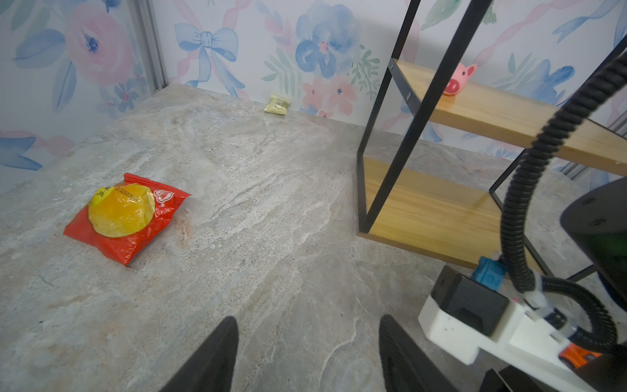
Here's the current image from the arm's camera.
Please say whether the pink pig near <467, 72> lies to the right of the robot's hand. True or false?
true
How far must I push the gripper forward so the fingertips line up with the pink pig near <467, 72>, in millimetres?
The pink pig near <467, 72> is 192 millimetres ahead.
